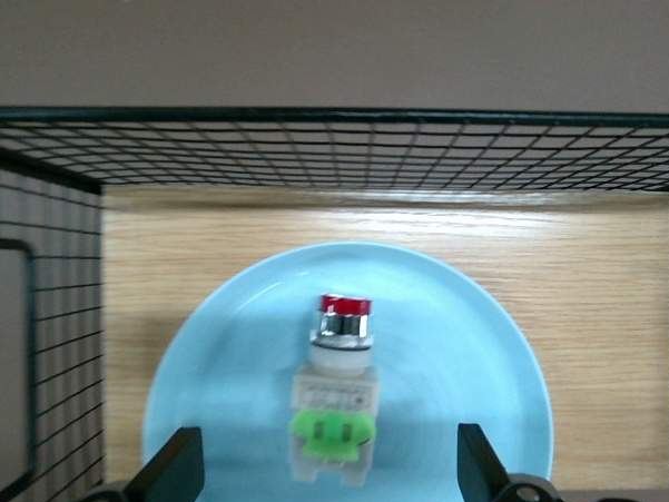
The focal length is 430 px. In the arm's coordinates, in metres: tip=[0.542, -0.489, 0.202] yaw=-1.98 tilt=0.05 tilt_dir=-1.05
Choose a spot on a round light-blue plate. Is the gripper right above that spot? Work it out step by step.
Round light-blue plate: pixel (458, 355)
Spot straight below the gripper: (334, 418)
Error right in the image ≈ 0.058 m
Error up in the image ≈ 0.019 m
Image right, in the arm's axes = (cos(yaw), sin(yaw)) = (cos(-1.98), sin(-1.98)) = (-0.398, -0.917)
Image up, in the arm's axes = (-sin(yaw), cos(yaw)) = (0.917, -0.398)
Move = error right × image right + error up × image up = 0.058 × (-0.398, -0.917) + 0.019 × (0.917, -0.398) = (-0.006, -0.061) m
Target = tip + move = (0.542, -0.489) + (-0.006, -0.061) = (0.536, -0.550) m
Length of the move = √((-0.006)² + (-0.061)²) = 0.061 m
Lined up (within 0.02 m)? 0.061 ≥ 0.02, so no
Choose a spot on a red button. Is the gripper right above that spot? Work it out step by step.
Red button: pixel (337, 384)
Spot straight below the gripper: (334, 418)
Error right in the image ≈ 0.002 m
Error up in the image ≈ 0.014 m
Image right, in the arm's axes = (cos(yaw), sin(yaw)) = (cos(-1.98), sin(-1.98)) = (-0.398, -0.917)
Image up, in the arm's axes = (-sin(yaw), cos(yaw)) = (0.917, -0.398)
Move = error right × image right + error up × image up = 0.002 × (-0.398, -0.917) + 0.014 × (0.917, -0.398) = (0.012, -0.007) m
Target = tip + move = (0.542, -0.489) + (0.012, -0.007) = (0.554, -0.496) m
Length of the move = √(0.012² + (-0.007)²) = 0.014 m
Lined up (within 0.02 m)? 0.014 < 0.02, so yes
